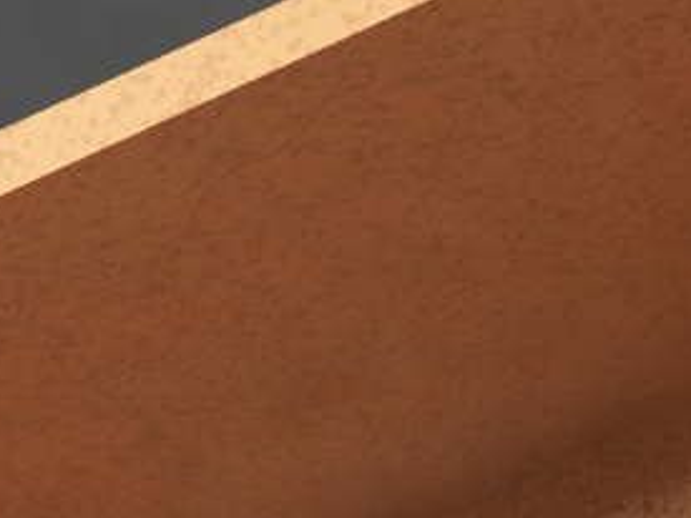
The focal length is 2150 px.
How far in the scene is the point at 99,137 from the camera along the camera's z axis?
0.257m

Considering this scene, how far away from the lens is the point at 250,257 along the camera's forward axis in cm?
30.0

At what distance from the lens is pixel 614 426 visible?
0.447 m

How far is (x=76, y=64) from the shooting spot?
20.21 inches

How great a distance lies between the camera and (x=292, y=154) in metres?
0.277
